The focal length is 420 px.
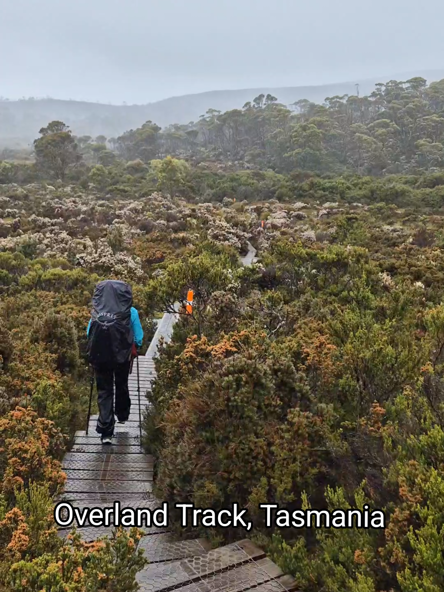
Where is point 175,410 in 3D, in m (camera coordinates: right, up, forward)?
(-0.45, -1.10, 4.07)

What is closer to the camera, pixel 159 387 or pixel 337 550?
pixel 337 550

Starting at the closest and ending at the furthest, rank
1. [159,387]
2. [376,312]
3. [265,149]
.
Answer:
[159,387] < [376,312] < [265,149]

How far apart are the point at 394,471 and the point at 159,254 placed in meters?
13.0

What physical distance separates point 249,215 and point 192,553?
2430 cm

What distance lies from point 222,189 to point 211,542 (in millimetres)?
36102

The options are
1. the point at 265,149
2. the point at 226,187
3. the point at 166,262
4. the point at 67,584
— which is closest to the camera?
the point at 67,584

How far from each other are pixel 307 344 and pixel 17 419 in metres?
3.04

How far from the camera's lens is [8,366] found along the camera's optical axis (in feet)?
16.6

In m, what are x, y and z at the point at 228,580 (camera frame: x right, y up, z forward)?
(0.04, -1.71, 2.55)

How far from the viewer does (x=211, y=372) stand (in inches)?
153

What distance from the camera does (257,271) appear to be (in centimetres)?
885

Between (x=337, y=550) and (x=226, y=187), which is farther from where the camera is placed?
(x=226, y=187)

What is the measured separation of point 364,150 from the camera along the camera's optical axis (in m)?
61.8

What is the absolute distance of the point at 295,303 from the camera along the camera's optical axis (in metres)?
7.04

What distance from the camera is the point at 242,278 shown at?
8.68 metres

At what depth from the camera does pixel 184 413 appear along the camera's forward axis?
378cm

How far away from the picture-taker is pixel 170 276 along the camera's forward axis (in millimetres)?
6449

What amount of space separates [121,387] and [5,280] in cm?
734

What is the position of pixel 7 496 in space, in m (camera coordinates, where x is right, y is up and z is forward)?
(-1.55, -1.45, 3.06)

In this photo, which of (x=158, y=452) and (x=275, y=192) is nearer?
(x=158, y=452)

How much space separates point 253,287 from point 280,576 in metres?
6.25

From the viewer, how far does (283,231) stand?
776 inches
